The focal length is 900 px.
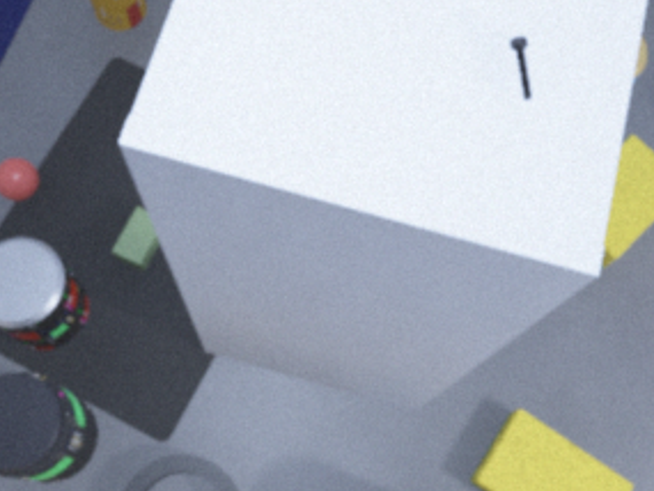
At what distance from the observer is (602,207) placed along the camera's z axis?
361mm

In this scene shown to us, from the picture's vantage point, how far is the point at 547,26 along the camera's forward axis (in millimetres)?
383

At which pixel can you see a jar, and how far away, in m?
(28, 427), 0.654 m

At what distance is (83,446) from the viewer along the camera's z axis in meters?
0.734

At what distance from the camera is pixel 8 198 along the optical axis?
82.7 centimetres

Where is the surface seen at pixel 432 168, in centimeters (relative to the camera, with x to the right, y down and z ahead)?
(4.2, -3.1, 36.1)

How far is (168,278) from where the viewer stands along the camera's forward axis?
83.4 cm

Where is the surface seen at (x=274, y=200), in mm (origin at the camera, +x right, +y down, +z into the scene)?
(-22, -19, 372)

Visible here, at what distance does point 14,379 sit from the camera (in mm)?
663

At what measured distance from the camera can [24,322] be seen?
0.707m

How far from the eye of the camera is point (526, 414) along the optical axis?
787mm
